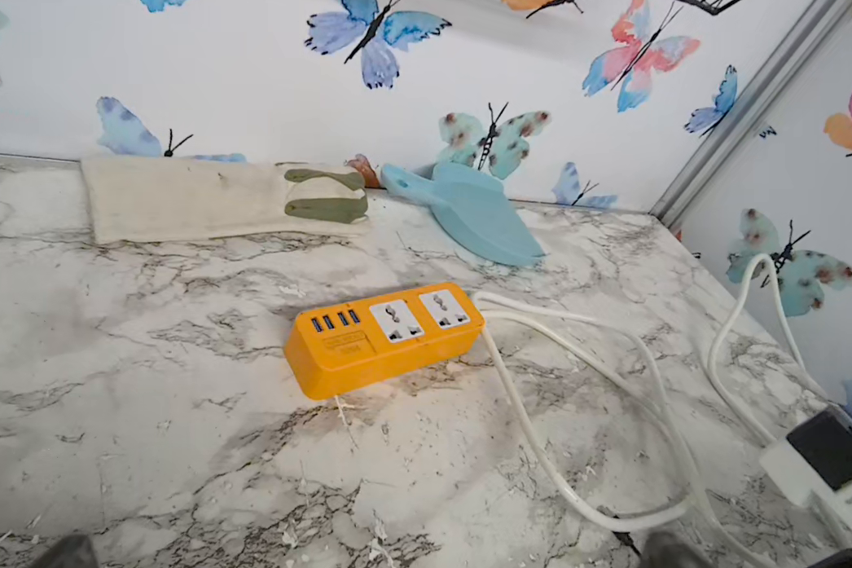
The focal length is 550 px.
Input: Is the orange power strip at a distance of less than 4 inches from the tips of the gripper fingers? Reply YES or NO.
Output: NO
